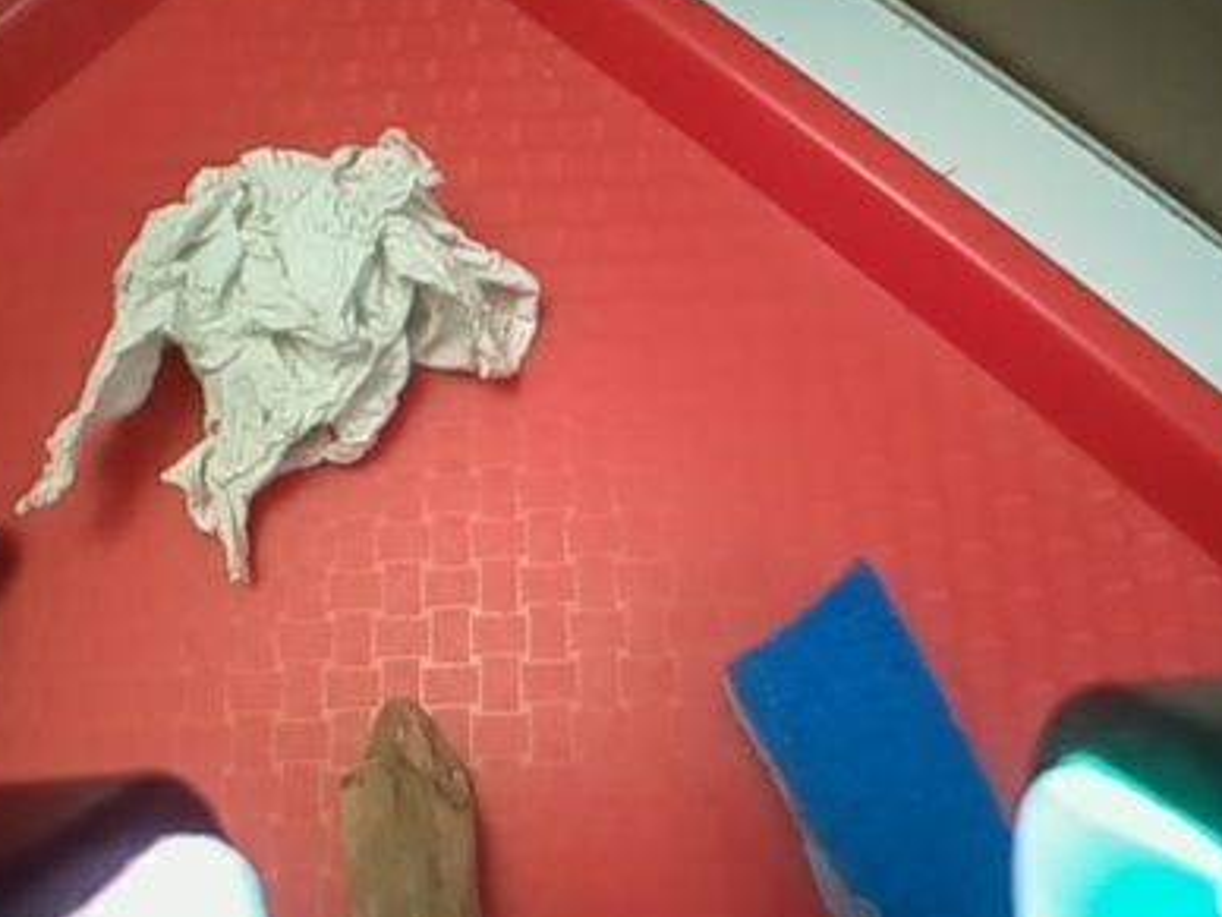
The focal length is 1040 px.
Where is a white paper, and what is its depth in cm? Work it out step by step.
Pixel: (307, 278)
Opposite edges: (145, 224), (327, 461)
Size in pixels = sqrt((327 - 145)^2 + (461 - 224)^2) = 299 px
Actual size ≈ 5.1 cm
Distance = focal length * actual size / size in pixels = 1040 * 5.1 / 299 = 17.7 cm
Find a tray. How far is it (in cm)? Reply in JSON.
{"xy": [804, 367], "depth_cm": 19.4}
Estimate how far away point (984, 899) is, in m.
0.146
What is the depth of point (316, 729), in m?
0.175
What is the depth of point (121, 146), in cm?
20.7
